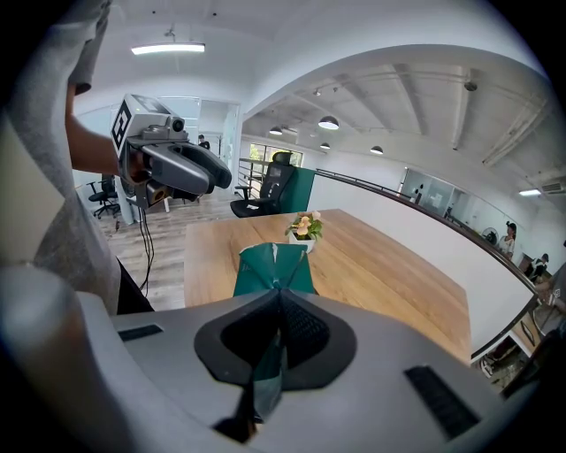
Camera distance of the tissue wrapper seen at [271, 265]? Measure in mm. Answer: It's 128 millimeters away.
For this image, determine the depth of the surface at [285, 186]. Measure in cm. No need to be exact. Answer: It's 155 centimeters away.
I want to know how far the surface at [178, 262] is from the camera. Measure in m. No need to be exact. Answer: That's 1.15 meters.
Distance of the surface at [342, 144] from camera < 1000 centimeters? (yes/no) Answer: Yes.
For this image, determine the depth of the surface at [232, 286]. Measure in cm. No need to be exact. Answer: It's 29 centimeters away.
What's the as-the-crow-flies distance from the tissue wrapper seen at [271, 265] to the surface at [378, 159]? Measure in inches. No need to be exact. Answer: About 252 inches apart.
